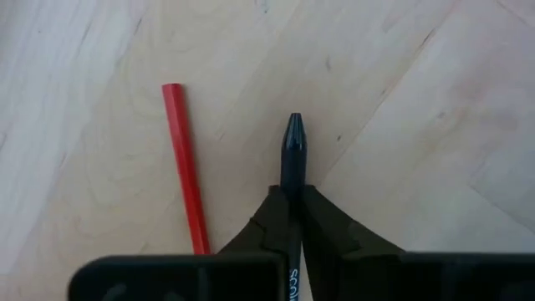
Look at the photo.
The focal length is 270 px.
Moving the red pencil seen at (185, 167) over to the black pen seen at (292, 150) requires a horizontal shift in the frame to the right.
Gripper direction (vertical, image) to get closer to the black pen seen at (292, 150): up.
